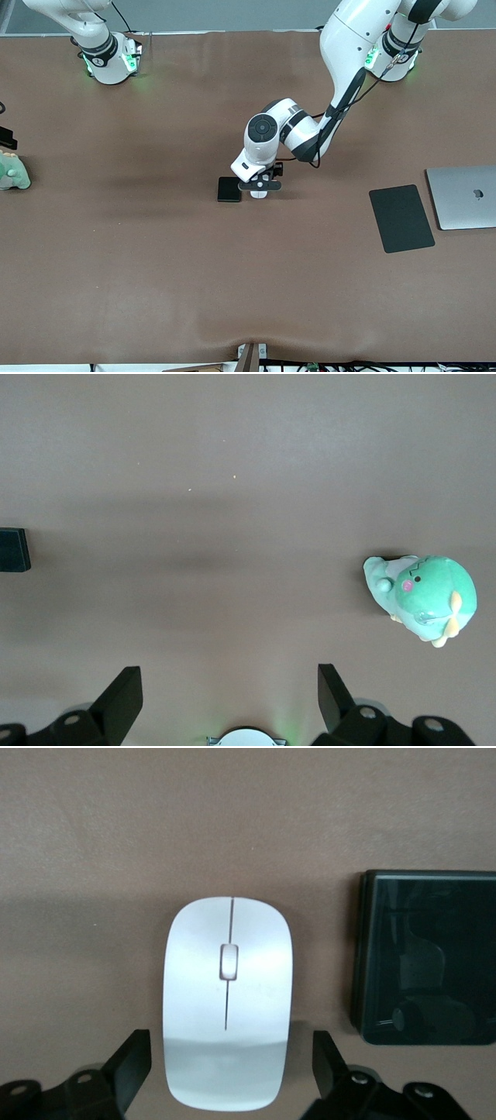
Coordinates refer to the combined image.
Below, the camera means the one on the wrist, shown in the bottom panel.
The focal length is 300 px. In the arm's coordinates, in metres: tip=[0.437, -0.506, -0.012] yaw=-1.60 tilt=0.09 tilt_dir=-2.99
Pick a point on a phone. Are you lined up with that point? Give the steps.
Phone: at (425, 957)
Going straight down, the gripper lands at: (231, 1050)
Gap right in the image ≈ 0.088 m
Gap up in the image ≈ 0.057 m
Image right, in the arm's axes = (cos(yaw), sin(yaw)) = (cos(-1.60), sin(-1.60)) = (-0.029, -1.000)
Image up, in the arm's axes = (-sin(yaw), cos(yaw)) = (1.000, -0.029)
Move = gap right × image right + gap up × image up = 0.088 × (-0.029, -1.000) + 0.057 × (1.000, -0.029) = (0.054, -0.090) m
Target = tip + move = (0.437, -0.506) + (0.054, -0.090) = (0.491, -0.596) m
Length of the move = √(0.054² + (-0.090)²) = 0.105 m
Lined up (within 0.02 m)? 0.105 ≥ 0.02, so no
